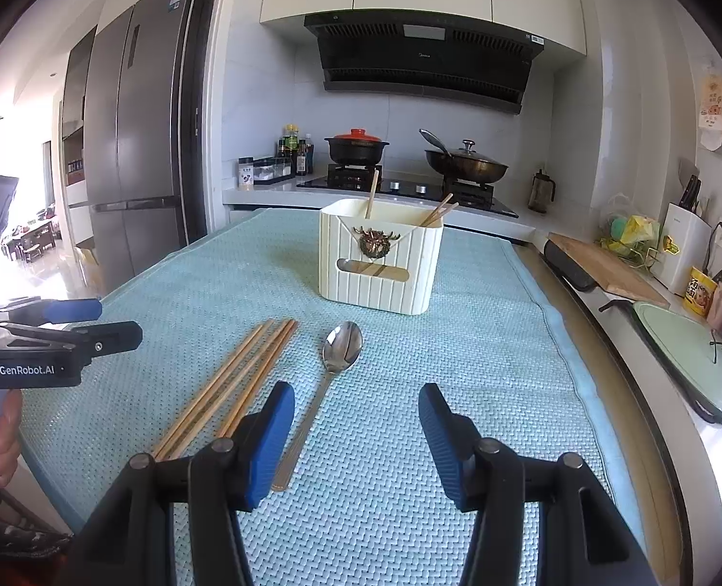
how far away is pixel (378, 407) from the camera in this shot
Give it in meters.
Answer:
around 0.254 meters
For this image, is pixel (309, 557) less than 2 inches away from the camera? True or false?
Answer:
false
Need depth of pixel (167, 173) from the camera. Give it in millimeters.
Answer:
around 846 millimeters
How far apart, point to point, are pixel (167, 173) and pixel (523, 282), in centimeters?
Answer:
around 115.6 centimeters
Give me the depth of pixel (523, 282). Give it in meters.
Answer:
around 0.531 meters
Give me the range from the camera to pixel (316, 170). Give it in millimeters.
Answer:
around 1355 millimeters
